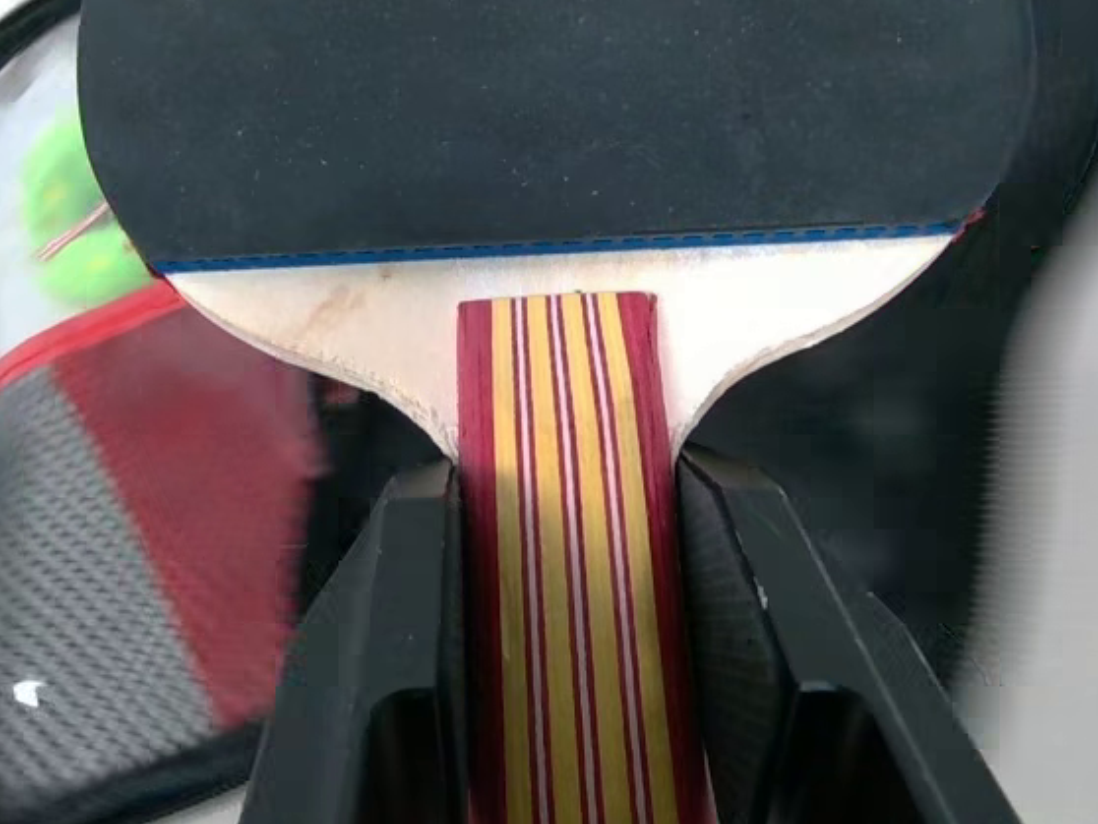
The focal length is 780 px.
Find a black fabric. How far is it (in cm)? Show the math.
Pixel: (341, 93)
Edge pixels: (81, 99), (1028, 99)
Span in the image = 1028 - 81 = 947 px
Physical span ~ 12.9 cm
Distance = focal length * physical span / span in the image = 780 * 12.9 / 947 = 10.6 cm
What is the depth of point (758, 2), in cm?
10.6
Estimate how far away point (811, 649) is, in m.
0.060
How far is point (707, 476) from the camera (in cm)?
7.9
